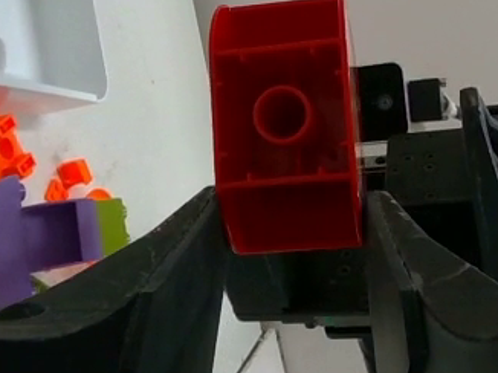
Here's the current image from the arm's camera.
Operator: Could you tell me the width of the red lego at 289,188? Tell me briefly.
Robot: To fit around the red lego at 289,188, the fingers should spread 0.033 metres.
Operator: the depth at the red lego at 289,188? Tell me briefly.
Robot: In camera coordinates, the red lego at 289,188 has a depth of 0.137 metres.
